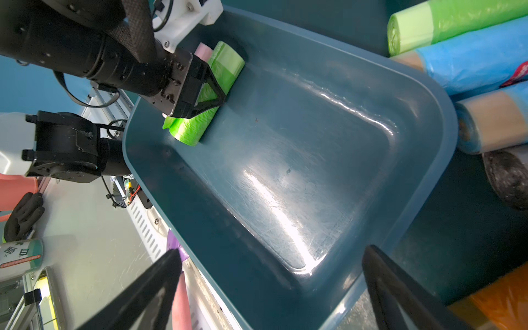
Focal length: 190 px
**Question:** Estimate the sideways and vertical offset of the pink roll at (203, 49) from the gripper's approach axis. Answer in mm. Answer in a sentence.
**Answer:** The sideways and vertical offset from the gripper's axis to the pink roll at (203, 49) is 100 millimetres to the left and 99 millimetres up.

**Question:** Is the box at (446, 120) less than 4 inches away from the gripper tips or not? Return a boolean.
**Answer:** false

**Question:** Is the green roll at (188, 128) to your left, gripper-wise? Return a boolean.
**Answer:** true

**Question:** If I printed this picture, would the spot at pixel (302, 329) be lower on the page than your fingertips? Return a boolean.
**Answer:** True.

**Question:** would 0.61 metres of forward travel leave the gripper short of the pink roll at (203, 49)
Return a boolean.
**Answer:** false

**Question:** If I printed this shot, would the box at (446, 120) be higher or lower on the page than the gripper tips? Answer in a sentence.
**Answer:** The box at (446, 120) is higher in the shot.

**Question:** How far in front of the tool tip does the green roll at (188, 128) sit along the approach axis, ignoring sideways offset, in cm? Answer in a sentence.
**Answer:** The forward distance from the fingertips along the gripper's axis to the green roll at (188, 128) is 19.3 centimetres.

